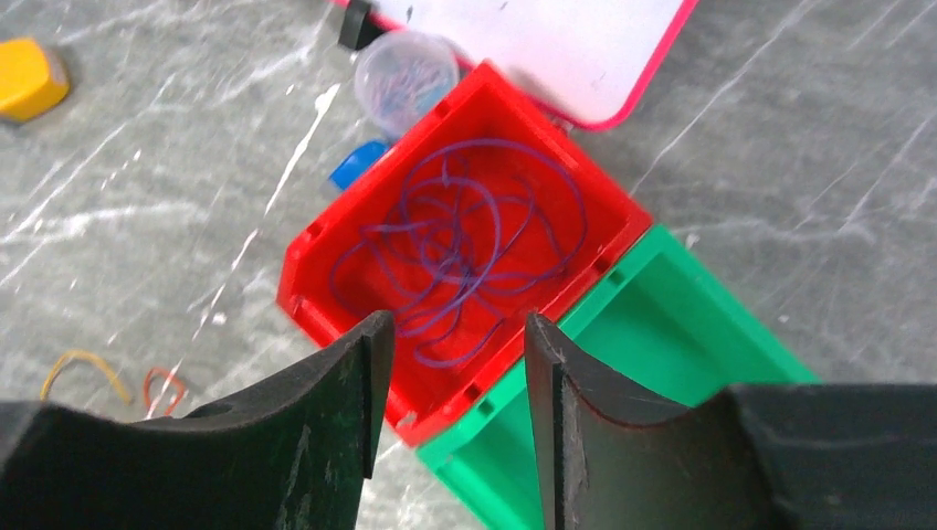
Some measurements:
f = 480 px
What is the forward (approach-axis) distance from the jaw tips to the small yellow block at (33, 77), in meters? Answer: Approx. 0.213 meters.
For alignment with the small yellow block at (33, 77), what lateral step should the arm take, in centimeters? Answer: It's 28.8 centimeters to the left.
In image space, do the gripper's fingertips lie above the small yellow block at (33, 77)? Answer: No.
